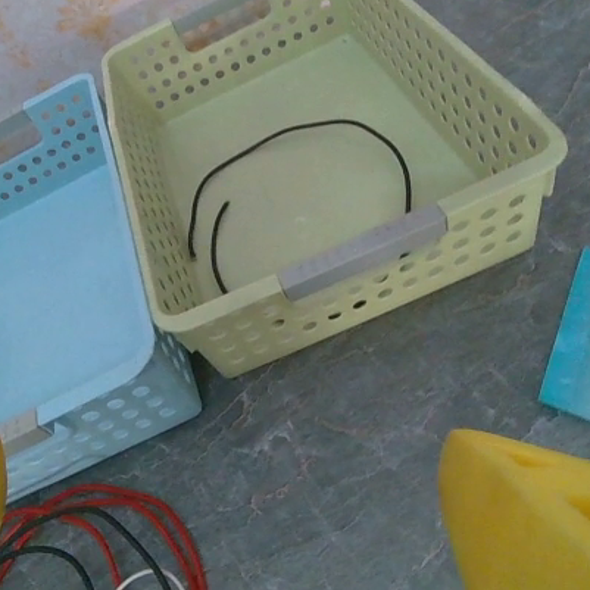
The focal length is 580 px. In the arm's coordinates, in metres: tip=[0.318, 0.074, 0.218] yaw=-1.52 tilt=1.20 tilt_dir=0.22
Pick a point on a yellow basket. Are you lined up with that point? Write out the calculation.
Yellow basket: pixel (177, 94)
Going straight down, the gripper lands: below the picture
Error right in the picture ≈ -0.115 m
Error up in the picture ≈ 0.387 m
Picture right, in the arm's axes = (cos(yaw), sin(yaw)) = (cos(-1.52), sin(-1.52)) = (0.051, -0.999)
Picture up, in the arm's axes = (-sin(yaw), cos(yaw)) = (0.999, 0.051)
Move = error right * picture right + error up * picture up = -0.115 * (0.051, -0.999) + 0.387 * (0.999, 0.051) = (0.381, 0.135) m
Goal = tip + move = (0.318, 0.074) + (0.381, 0.135) = (0.699, 0.209) m
Length of the move = sqrt(0.381^2 + 0.135^2) = 0.404 m
Lined up (within 0.02 m)? 0.404 >= 0.02, so no
